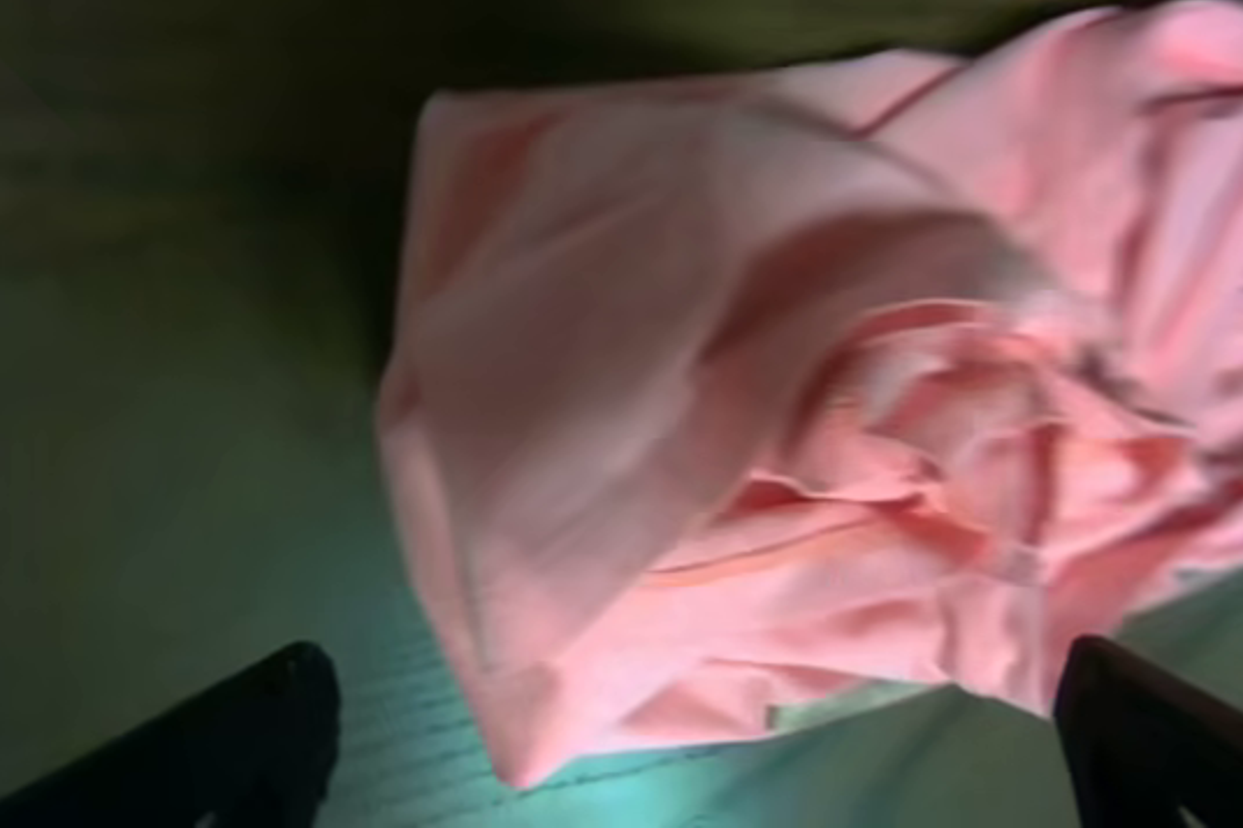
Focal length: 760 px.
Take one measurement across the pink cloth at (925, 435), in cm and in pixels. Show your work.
Physical size ≈ 17.8 cm
Opposite edges: (875, 56), (958, 683)
Apparent size = √((958 - 875)² + (683 - 56)²) = 632 px
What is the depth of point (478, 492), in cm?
13.9
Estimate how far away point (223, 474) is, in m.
0.184
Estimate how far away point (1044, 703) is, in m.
0.203
